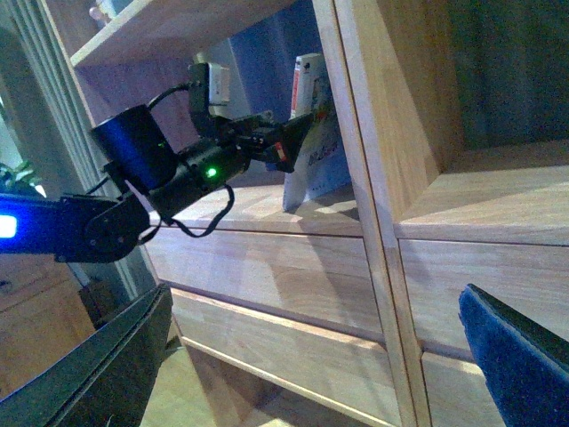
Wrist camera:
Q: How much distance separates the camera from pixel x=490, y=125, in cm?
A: About 61.0 centimeters from the camera.
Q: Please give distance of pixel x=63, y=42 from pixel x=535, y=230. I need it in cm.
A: About 79.6 centimeters.
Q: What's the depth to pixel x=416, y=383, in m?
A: About 0.435 meters.
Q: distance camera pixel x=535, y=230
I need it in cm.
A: Somewhere near 28.7 centimeters.
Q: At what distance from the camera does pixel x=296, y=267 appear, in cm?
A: About 49.2 centimeters from the camera.
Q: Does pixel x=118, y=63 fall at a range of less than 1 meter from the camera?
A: yes
